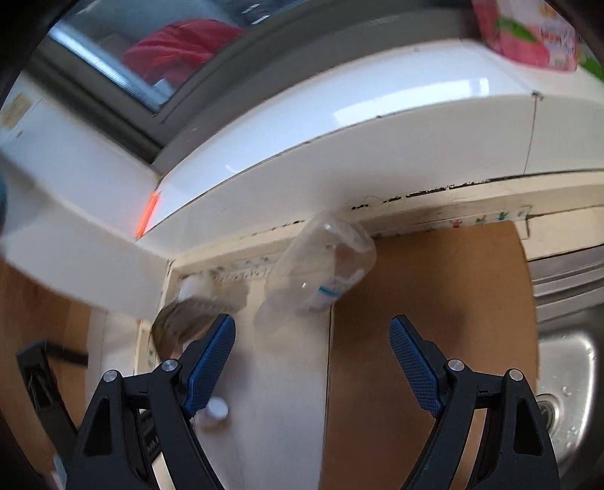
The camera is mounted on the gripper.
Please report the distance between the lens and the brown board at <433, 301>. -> 15.4 centimeters
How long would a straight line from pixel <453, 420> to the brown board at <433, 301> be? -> 12.1 centimeters
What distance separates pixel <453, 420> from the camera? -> 4.6 centimeters
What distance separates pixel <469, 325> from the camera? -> 13.2 centimeters
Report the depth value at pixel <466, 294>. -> 14.1 centimeters
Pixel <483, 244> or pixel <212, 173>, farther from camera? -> pixel <212, 173>
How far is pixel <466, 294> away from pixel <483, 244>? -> 4.3 centimeters
